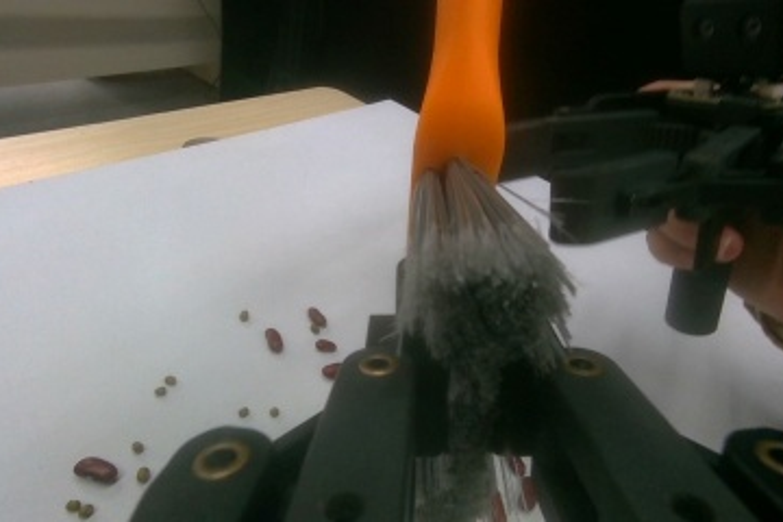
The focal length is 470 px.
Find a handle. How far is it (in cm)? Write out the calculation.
Location: (462, 98)
Edge pixels: (425, 94), (501, 94)
Apparent size = 501 - 425 = 76 px
True size: about 2.0 cm
Depth = focal length * true size / apparent size = 470 * 2.0 / 76 = 12.4 cm
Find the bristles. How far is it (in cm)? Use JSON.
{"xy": [483, 290], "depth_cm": 7.2}
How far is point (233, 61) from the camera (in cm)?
142.8
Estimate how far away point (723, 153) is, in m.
0.15
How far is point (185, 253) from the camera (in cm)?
30.0
